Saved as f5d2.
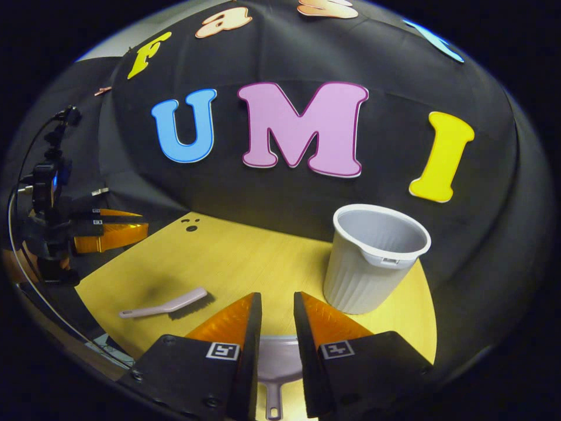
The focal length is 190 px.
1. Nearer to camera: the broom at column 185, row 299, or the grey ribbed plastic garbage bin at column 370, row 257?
the grey ribbed plastic garbage bin
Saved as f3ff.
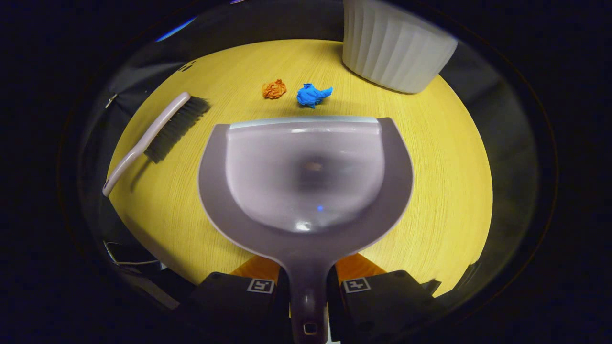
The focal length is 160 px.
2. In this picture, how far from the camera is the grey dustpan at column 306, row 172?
14.8 cm
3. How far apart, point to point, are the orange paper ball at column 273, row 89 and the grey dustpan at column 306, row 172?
15.1 cm
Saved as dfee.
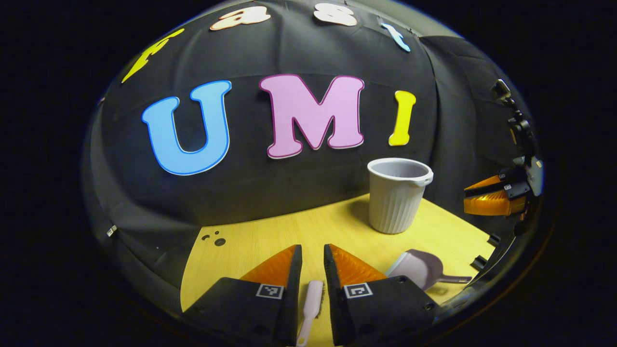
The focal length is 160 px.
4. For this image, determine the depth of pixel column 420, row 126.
58.6 cm
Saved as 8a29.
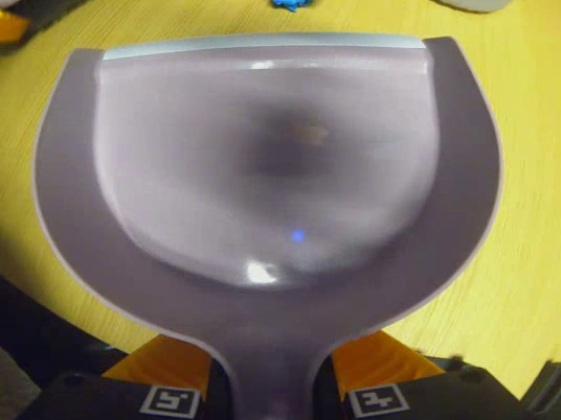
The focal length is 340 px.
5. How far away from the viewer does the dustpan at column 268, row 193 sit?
16.0 cm
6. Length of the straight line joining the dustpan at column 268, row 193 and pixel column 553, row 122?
28.0 cm
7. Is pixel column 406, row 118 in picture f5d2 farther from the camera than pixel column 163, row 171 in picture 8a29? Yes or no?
yes
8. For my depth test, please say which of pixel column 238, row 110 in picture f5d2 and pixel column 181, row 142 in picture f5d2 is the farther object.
pixel column 181, row 142 in picture f5d2
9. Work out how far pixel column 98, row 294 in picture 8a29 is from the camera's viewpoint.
11.1 cm
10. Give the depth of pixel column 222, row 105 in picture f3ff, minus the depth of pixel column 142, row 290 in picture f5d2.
-23.2 cm
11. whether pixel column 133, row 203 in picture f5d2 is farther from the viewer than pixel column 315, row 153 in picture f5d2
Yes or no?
yes
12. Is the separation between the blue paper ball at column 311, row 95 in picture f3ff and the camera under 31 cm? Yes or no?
yes
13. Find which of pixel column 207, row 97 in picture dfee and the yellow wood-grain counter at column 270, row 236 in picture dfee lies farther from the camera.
the yellow wood-grain counter at column 270, row 236 in picture dfee
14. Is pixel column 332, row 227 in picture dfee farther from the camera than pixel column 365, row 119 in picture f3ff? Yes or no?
yes
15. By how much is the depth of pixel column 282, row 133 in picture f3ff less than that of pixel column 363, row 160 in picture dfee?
40.8 cm
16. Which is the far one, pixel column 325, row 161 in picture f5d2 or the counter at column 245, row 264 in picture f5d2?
the counter at column 245, row 264 in picture f5d2
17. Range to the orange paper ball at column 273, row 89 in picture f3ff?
18.7 cm
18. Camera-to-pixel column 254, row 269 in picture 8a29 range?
15.7 cm
